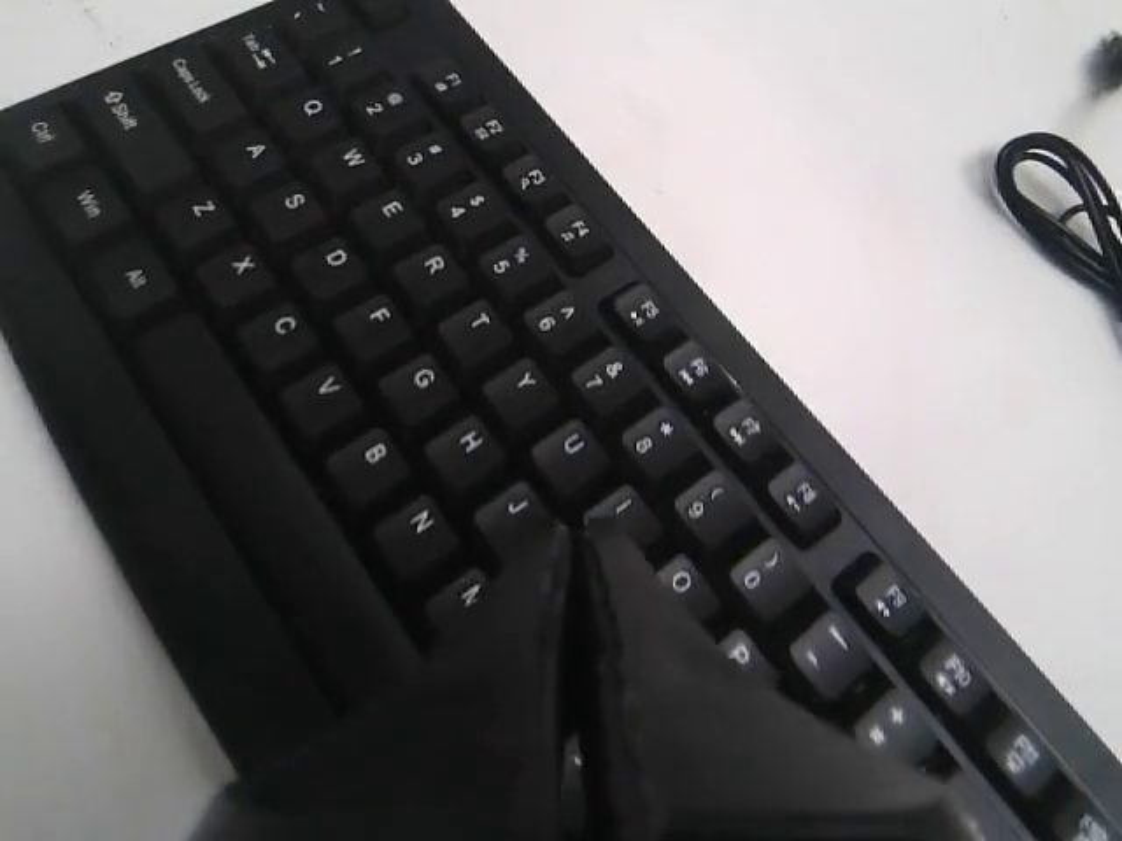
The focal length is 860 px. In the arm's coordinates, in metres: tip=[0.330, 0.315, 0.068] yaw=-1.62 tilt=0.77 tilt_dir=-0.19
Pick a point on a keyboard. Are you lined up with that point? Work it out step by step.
Keyboard: pixel (344, 333)
Spot straight below the gripper: (517, 668)
Offset right in the image ≈ -0.044 m
Offset up in the image ≈ 0.073 m
Image right, in the arm's axes = (cos(yaw), sin(yaw)) = (cos(-1.62), sin(-1.62)) = (-0.049, -0.999)
Image up, in the arm's axes = (-sin(yaw), cos(yaw)) = (0.999, -0.049)
Move = offset right * image right + offset up * image up = -0.044 * (-0.049, -0.999) + 0.073 * (0.999, -0.049) = (0.075, 0.040) m
New position = tip + move = (0.330, 0.315) + (0.075, 0.040) = (0.405, 0.355) m
Distance to move = sqrt(0.075^2 + 0.040^2) = 0.085 m
Lined up (within 0.02 m)? 0.085 >= 0.02, so no
